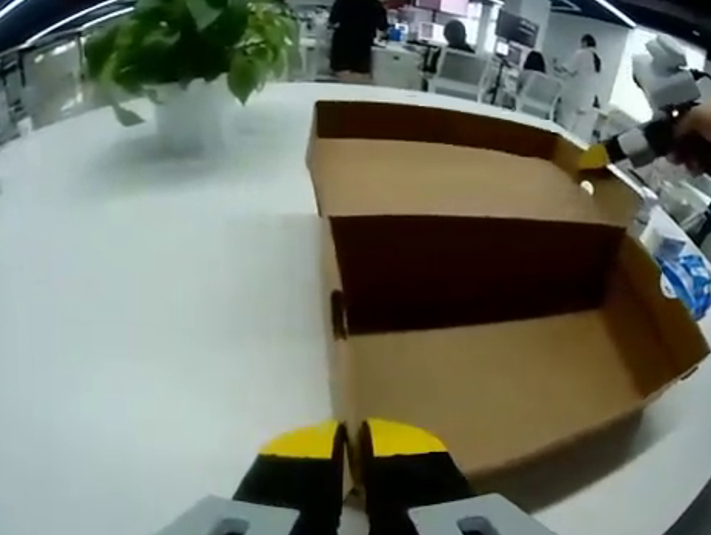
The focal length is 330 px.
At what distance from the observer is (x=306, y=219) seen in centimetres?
34.9

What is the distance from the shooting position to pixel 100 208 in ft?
1.114

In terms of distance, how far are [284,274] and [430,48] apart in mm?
2942

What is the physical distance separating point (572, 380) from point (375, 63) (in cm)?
308.8

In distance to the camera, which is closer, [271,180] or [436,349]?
[436,349]

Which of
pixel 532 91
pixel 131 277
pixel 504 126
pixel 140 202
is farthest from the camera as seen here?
pixel 532 91

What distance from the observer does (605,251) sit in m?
0.241

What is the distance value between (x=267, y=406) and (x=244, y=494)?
0.137m

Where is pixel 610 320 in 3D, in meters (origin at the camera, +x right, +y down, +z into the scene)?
(0.244, 0.049, 0.236)

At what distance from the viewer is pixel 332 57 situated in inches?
93.32

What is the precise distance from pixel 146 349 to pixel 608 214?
17.37 inches

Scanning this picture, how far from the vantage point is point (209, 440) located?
169 mm

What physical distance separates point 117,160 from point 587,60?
13.373 feet

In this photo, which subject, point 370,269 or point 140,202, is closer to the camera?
point 370,269

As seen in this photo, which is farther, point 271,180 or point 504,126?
point 271,180

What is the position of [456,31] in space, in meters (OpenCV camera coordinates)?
(0.816, -1.909, 2.019)

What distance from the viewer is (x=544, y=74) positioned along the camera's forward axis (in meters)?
2.299

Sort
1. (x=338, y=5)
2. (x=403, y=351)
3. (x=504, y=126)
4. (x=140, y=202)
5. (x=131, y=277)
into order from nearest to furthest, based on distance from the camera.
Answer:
(x=403, y=351)
(x=131, y=277)
(x=504, y=126)
(x=140, y=202)
(x=338, y=5)

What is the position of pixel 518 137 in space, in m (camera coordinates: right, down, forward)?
(0.186, -0.149, 0.316)

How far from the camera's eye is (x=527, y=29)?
2564 millimetres

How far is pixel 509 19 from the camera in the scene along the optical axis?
8.165 feet

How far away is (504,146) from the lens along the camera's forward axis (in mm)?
319

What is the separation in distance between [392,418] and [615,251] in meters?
0.260
